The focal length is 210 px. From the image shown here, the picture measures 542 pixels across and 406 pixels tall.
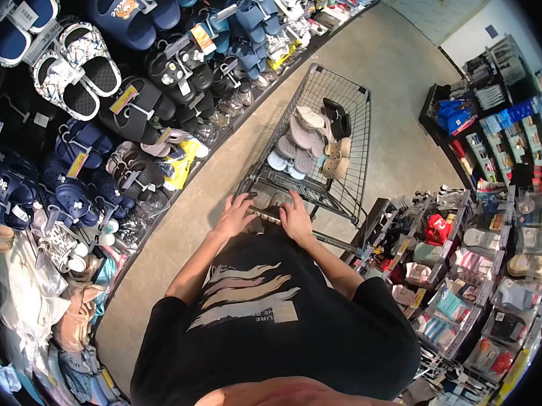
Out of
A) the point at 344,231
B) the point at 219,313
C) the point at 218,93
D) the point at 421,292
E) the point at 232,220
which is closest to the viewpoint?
the point at 219,313

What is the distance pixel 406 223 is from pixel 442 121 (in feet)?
4.178

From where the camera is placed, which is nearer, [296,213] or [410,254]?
[296,213]

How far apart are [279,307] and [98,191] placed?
1182mm

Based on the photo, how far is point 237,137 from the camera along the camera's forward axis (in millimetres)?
1588

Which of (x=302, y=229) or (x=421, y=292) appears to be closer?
(x=302, y=229)

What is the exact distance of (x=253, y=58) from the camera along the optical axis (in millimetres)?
990

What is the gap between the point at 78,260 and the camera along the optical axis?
0.644 metres

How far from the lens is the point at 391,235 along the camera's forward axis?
1.461 metres

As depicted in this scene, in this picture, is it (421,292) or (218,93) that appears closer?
(421,292)

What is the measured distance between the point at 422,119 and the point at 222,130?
219.4cm

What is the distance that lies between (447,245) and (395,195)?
112.0cm

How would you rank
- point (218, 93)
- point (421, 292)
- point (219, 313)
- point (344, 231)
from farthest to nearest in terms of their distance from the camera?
point (344, 231) > point (218, 93) > point (421, 292) > point (219, 313)

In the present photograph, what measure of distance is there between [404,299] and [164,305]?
105.3cm

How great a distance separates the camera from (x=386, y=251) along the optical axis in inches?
52.97

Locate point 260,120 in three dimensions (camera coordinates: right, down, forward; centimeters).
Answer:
(-7.9, -66.7, 160.1)

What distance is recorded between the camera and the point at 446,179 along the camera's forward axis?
1.807 meters

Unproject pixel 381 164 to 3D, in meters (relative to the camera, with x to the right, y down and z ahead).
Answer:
(1.071, -0.359, 1.787)

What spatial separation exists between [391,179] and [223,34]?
1801 millimetres

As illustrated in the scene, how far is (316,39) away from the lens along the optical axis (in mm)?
1621

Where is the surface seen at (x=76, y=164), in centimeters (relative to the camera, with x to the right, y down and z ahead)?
(-61.2, -11.6, 43.0)

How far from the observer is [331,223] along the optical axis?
1653 millimetres

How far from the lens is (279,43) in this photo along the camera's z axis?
1.037 meters
